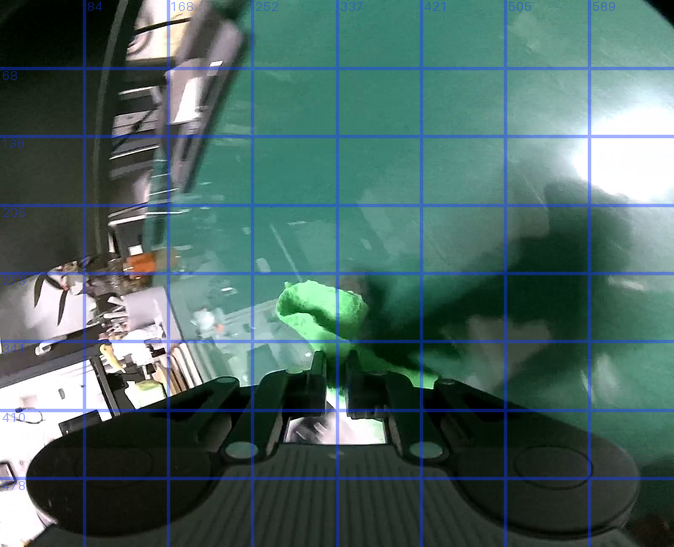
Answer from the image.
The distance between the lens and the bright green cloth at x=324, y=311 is 146 mm.
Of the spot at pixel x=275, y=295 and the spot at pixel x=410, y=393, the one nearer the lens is the spot at pixel x=410, y=393.
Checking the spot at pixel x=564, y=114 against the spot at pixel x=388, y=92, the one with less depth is the spot at pixel x=564, y=114.
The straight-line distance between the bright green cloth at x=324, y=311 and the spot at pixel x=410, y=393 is 69 mm.
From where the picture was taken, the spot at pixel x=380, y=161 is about 165 mm away.
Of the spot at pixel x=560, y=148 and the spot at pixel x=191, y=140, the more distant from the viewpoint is the spot at pixel x=191, y=140.
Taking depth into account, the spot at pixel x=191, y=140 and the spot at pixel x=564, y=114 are 349 mm apart.
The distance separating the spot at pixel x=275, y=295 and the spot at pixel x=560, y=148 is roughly 237 mm.
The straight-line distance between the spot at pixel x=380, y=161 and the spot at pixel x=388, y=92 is 41 mm.
